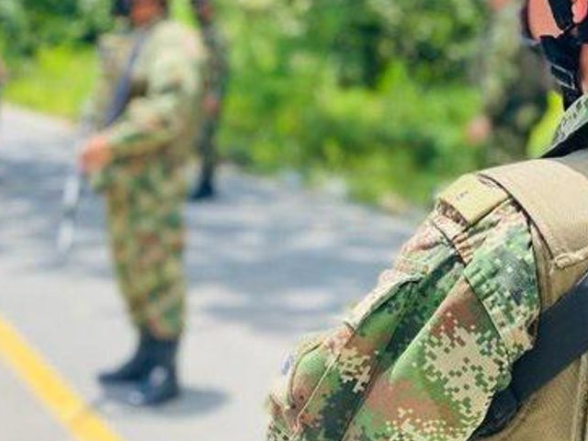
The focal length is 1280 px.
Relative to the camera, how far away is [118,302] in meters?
6.41

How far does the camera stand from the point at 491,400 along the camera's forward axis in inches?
48.1

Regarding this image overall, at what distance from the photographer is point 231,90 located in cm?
1342

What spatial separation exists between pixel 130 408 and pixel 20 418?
388mm

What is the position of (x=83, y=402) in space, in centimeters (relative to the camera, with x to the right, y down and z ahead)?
(-78, 67, 484)

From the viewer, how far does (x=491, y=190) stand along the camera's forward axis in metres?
1.21

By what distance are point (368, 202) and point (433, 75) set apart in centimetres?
301

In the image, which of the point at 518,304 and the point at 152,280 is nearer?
the point at 518,304

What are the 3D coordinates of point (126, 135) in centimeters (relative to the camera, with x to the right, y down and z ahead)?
(-57, -29, 437)

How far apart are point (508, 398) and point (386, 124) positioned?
10.0 m

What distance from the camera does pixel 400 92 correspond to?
1160 cm

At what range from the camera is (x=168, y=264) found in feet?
15.2

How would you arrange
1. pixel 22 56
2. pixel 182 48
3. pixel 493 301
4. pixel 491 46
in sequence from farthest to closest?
pixel 22 56
pixel 491 46
pixel 182 48
pixel 493 301

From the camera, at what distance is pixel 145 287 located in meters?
4.66

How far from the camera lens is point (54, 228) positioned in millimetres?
8579

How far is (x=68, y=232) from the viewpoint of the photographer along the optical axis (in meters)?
6.08

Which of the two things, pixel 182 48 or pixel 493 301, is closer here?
pixel 493 301

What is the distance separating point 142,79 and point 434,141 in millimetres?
6298

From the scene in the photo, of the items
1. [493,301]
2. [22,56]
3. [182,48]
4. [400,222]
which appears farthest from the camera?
[22,56]

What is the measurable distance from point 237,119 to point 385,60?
171 cm

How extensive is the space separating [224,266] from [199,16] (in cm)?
269

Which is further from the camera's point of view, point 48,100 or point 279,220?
point 48,100

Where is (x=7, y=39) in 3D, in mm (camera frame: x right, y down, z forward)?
(-5352, -3381, 24121)
